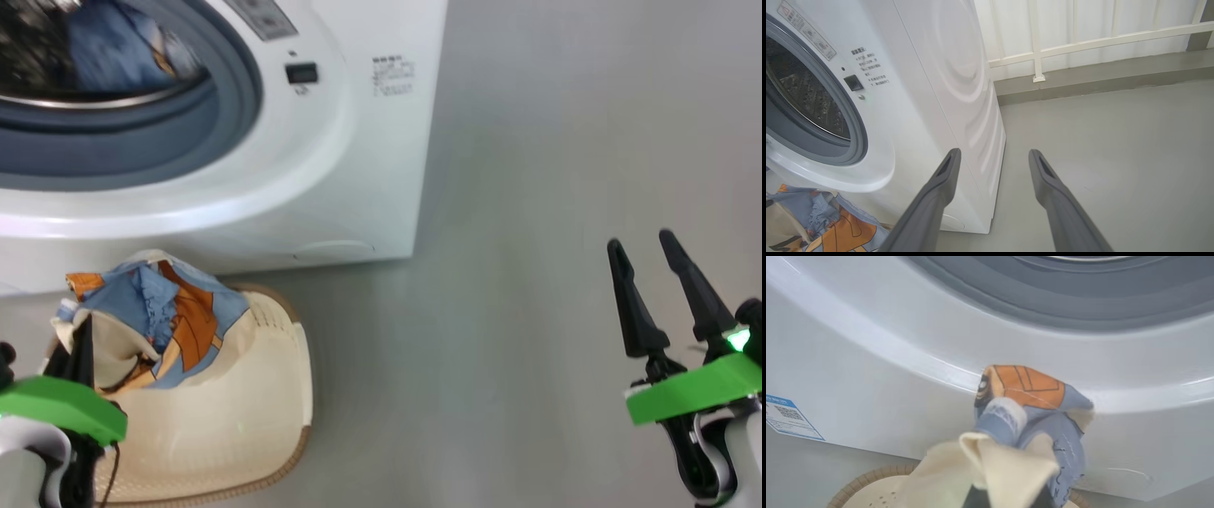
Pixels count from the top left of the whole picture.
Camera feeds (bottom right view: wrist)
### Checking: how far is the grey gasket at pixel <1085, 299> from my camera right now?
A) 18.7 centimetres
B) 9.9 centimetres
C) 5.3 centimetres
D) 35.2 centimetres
A) 18.7 centimetres

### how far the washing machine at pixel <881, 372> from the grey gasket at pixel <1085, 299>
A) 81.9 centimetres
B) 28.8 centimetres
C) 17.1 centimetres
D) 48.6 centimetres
C) 17.1 centimetres

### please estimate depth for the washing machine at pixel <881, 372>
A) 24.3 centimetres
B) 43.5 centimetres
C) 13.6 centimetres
A) 24.3 centimetres

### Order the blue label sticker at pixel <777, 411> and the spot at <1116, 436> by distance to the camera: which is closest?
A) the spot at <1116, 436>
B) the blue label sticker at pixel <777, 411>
A) the spot at <1116, 436>

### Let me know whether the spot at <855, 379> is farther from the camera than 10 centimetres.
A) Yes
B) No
A) Yes

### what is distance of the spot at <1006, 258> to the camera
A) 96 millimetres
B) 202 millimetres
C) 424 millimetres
B) 202 millimetres

